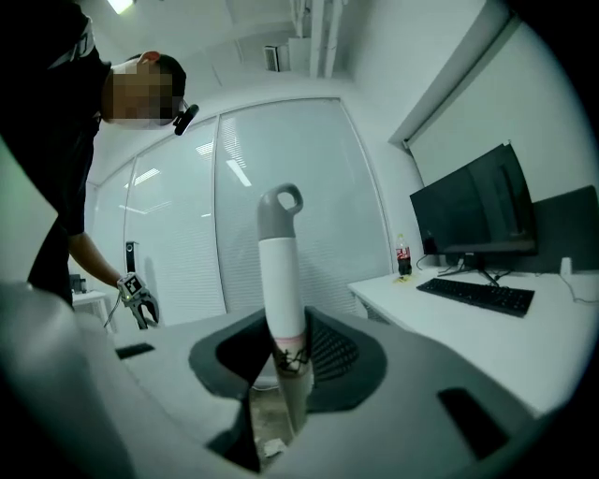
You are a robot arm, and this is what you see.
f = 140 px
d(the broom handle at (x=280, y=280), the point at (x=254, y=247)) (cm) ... 84.2
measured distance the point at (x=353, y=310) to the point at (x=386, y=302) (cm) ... 42.6
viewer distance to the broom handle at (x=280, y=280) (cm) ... 8.8
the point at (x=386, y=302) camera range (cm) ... 47.3
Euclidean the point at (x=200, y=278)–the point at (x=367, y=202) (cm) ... 127.0
